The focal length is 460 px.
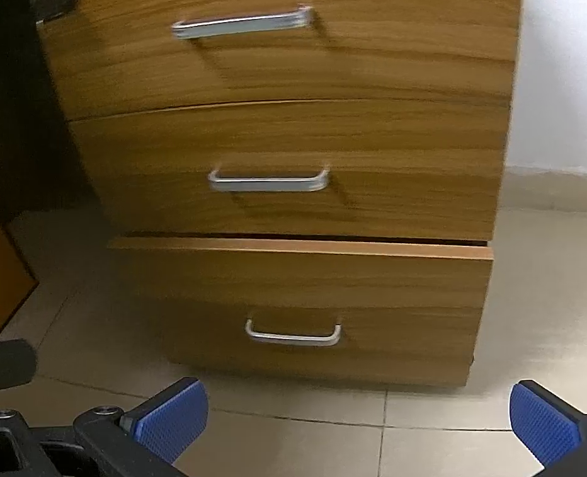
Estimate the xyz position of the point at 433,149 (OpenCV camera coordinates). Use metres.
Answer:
(0.105, -0.069, 0.341)

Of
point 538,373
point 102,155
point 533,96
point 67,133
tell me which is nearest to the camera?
point 102,155

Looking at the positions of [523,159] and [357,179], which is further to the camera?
[523,159]

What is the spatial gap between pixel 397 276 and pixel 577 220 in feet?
1.893

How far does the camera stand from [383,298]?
434 millimetres

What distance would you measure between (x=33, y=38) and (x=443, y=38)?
2.706 feet

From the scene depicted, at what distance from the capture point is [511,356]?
58.3cm

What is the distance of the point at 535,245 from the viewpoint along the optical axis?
741 mm

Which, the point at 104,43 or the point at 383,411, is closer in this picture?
the point at 104,43

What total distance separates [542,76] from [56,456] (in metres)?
0.811

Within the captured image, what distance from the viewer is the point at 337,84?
1.064 feet

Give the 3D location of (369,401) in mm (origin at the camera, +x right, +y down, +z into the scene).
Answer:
(94, 207, 570)

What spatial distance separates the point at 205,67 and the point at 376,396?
444 millimetres

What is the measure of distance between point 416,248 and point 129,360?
19.41 inches

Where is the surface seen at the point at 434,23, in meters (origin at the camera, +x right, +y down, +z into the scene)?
(0.089, -0.144, 0.278)

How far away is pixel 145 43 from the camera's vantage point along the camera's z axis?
0.329 m

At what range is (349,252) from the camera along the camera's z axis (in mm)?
406

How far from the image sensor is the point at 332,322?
18.62 inches

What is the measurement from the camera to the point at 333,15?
0.290 metres

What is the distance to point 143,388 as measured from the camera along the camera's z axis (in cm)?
63.7

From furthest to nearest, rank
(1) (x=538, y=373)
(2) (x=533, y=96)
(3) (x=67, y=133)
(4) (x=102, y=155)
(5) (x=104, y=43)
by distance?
1. (3) (x=67, y=133)
2. (2) (x=533, y=96)
3. (1) (x=538, y=373)
4. (4) (x=102, y=155)
5. (5) (x=104, y=43)

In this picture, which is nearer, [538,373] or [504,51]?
[504,51]

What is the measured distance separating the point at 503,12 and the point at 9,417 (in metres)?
0.322
